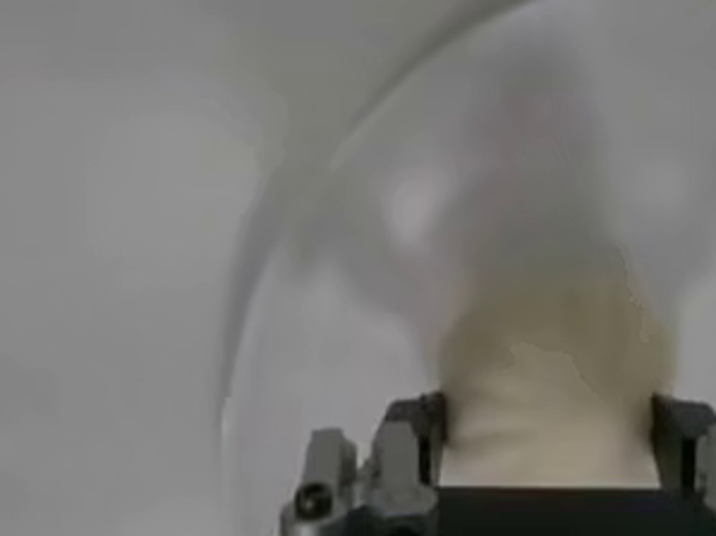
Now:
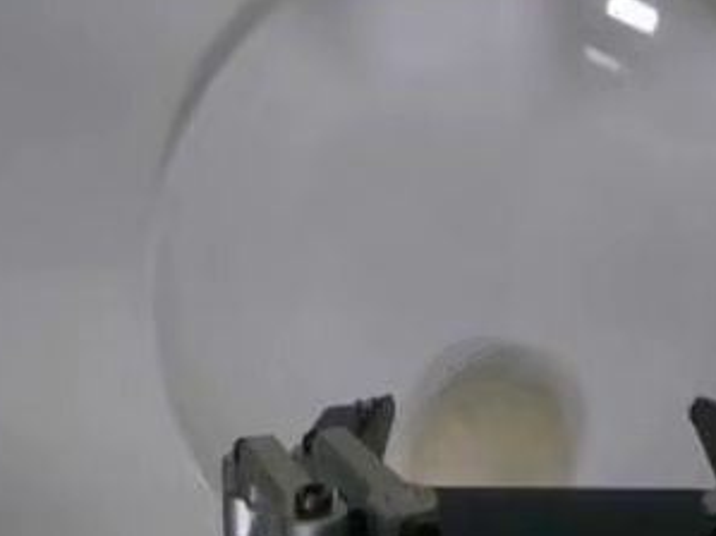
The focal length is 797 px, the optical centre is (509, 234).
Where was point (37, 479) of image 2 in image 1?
out of view
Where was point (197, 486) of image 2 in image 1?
out of view
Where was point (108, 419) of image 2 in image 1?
out of view
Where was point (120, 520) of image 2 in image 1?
out of view
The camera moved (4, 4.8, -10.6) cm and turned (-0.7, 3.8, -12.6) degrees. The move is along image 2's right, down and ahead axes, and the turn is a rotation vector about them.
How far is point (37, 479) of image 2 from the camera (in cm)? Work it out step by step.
Match in image 1: out of view, so can't triangulate
Depth ≈ 34.6 cm
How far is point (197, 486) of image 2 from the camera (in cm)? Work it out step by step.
Match in image 1: out of view, so can't triangulate
Depth ≈ 35.9 cm
